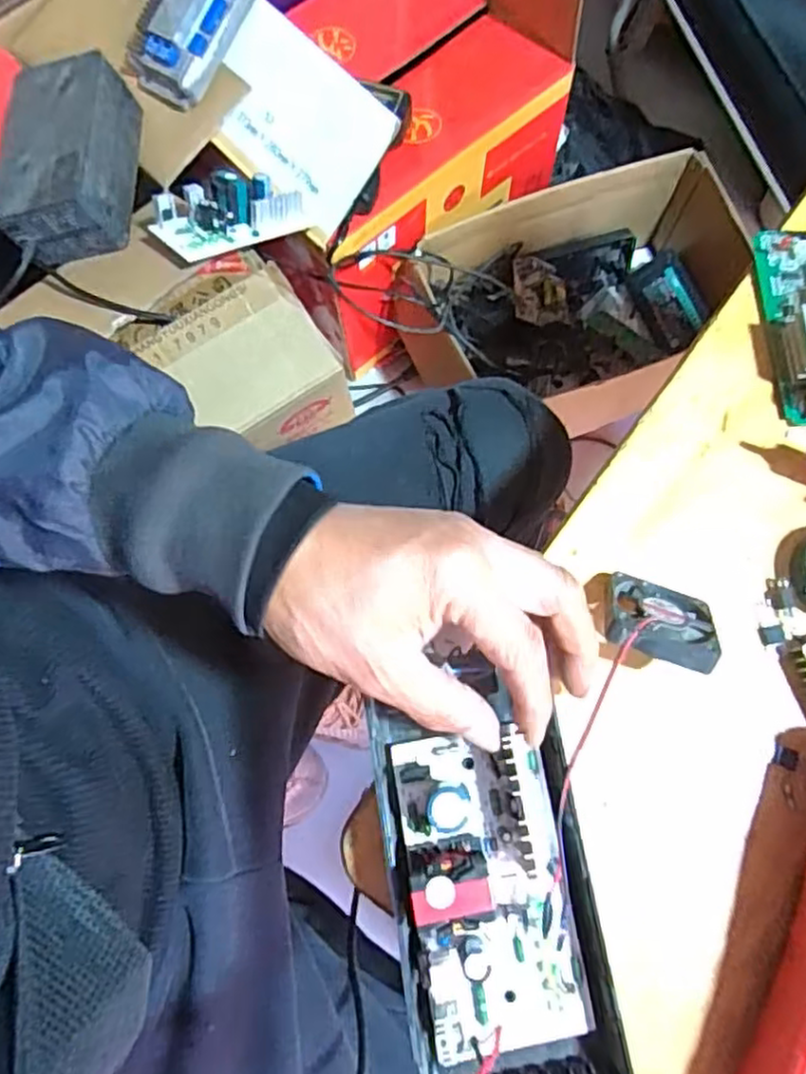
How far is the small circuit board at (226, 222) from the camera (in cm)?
67.2
